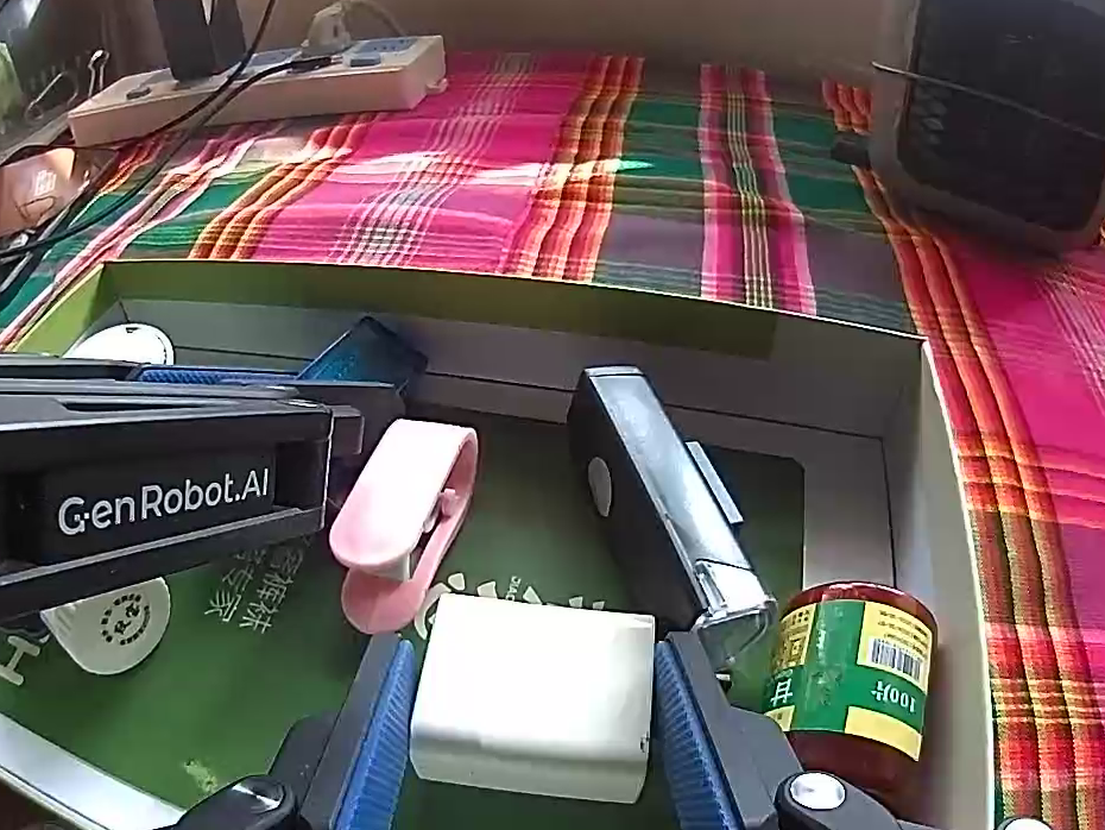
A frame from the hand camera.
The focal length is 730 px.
Prompt: The pink clip vs the white charger block @ (534, 700), which is nearer the lens?
Response: white charger block

Prompt: Estimate the distance from the camera to the red-lidded green jar. Use meters. Number only.
Response: 0.107

Prompt: Length of the pink clip (longest side)? Use meters. Number only.
Response: 0.047

